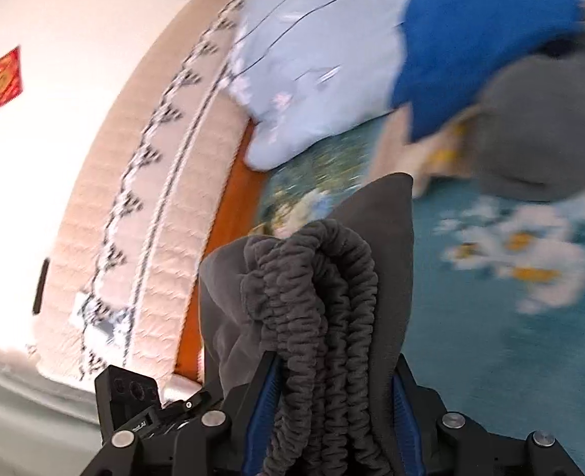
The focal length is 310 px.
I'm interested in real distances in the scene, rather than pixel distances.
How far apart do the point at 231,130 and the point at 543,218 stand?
3.020 ft

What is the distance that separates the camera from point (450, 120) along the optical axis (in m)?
0.28

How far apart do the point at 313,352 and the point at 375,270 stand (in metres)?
0.04

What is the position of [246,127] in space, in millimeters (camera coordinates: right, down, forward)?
(-156, -366, 987)

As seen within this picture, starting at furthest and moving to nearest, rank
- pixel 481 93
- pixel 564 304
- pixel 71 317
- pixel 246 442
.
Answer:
pixel 71 317
pixel 481 93
pixel 564 304
pixel 246 442

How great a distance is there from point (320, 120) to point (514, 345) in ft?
1.81

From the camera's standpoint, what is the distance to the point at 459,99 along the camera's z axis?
0.26 m

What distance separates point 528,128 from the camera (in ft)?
0.63

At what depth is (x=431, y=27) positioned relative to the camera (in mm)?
294

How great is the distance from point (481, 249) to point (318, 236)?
0.765 feet

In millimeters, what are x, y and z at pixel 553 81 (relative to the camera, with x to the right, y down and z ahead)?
(202, -137, 162)

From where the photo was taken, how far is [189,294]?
2.792 ft

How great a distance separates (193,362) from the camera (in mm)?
826

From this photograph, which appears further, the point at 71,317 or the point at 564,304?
the point at 71,317

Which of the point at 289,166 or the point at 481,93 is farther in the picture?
the point at 289,166

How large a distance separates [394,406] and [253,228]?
2.862 feet

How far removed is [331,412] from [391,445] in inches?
1.04

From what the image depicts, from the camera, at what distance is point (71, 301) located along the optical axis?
28.02 inches

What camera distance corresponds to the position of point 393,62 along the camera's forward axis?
44.5 cm

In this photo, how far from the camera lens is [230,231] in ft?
3.06

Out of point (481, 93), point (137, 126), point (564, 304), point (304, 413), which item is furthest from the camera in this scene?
point (137, 126)

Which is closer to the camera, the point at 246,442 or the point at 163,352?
the point at 246,442

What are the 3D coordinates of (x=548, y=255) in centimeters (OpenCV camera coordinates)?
(21.4, 0.8, 19.9)
